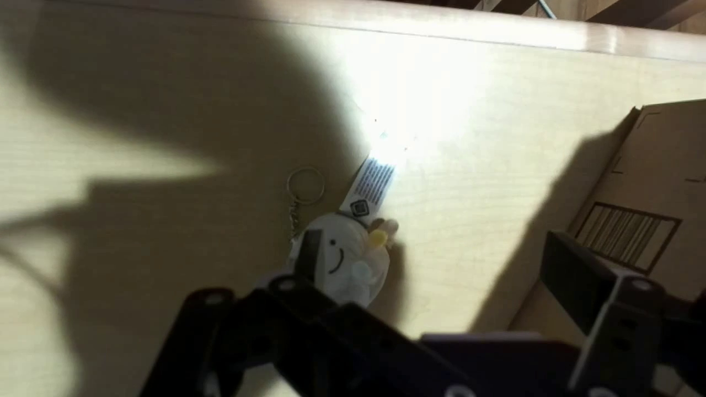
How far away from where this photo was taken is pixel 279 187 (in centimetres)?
29.8

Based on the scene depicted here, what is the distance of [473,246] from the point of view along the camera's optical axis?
326 mm

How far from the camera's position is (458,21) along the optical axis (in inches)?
11.52

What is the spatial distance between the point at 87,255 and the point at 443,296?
0.267 meters

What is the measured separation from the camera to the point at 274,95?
0.285 m

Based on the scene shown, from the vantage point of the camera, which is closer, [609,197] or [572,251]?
[572,251]

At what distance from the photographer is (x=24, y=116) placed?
26.7 cm

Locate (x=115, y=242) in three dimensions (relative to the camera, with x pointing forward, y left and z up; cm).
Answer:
(28.9, 17.2, -3.1)

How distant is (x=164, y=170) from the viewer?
285 mm

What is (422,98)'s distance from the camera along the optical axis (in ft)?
0.983

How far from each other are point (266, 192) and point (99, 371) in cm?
18.4

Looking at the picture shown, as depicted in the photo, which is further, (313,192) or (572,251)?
(313,192)

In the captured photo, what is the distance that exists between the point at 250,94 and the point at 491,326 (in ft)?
0.870

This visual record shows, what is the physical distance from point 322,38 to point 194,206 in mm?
150

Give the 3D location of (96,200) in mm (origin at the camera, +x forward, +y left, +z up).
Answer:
(282, 181, -1)

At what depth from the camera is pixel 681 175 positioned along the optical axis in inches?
10.08

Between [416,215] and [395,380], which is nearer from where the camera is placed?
[395,380]
